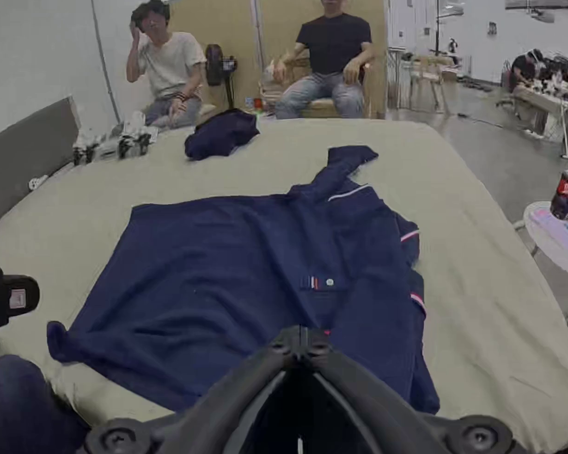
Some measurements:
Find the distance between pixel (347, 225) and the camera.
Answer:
45.3 cm
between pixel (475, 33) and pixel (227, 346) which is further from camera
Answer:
pixel (475, 33)
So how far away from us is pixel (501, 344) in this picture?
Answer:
25.0 cm
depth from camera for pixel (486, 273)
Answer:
34.7 cm
